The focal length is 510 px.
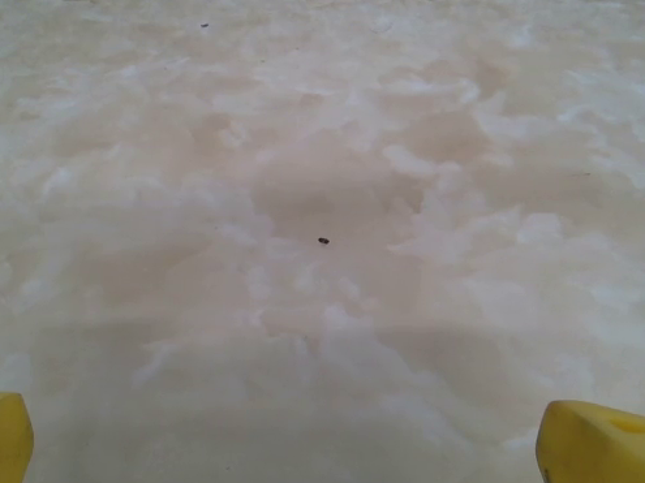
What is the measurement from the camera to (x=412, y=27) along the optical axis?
30.1 centimetres

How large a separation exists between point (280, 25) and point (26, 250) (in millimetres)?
195

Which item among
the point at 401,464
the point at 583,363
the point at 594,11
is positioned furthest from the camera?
the point at 594,11

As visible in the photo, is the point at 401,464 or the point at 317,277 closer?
the point at 401,464

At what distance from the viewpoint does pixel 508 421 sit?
16.0 centimetres

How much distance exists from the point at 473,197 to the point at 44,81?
0.760 ft

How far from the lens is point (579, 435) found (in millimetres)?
86

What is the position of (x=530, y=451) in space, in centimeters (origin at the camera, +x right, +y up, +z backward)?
(6.1, -6.1, -15.5)

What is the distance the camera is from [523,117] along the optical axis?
25.0 cm

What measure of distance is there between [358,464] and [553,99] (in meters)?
0.201

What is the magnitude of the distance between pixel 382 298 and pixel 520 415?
57 millimetres

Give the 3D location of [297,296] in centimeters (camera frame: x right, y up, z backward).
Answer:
(-0.9, -2.0, -18.6)

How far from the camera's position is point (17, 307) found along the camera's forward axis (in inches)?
7.07

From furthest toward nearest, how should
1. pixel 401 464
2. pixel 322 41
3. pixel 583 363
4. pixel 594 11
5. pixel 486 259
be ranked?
1. pixel 594 11
2. pixel 322 41
3. pixel 486 259
4. pixel 583 363
5. pixel 401 464

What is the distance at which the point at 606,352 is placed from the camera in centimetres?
17.5

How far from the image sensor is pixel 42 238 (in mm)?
200

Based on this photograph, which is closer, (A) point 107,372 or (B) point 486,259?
(A) point 107,372

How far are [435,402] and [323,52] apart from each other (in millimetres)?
200

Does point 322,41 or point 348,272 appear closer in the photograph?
point 348,272

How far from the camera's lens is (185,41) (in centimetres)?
29.3

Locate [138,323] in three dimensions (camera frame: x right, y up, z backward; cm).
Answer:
(-6.5, -2.9, -17.7)

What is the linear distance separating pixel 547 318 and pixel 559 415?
0.323 feet

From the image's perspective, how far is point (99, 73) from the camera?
27.3 centimetres
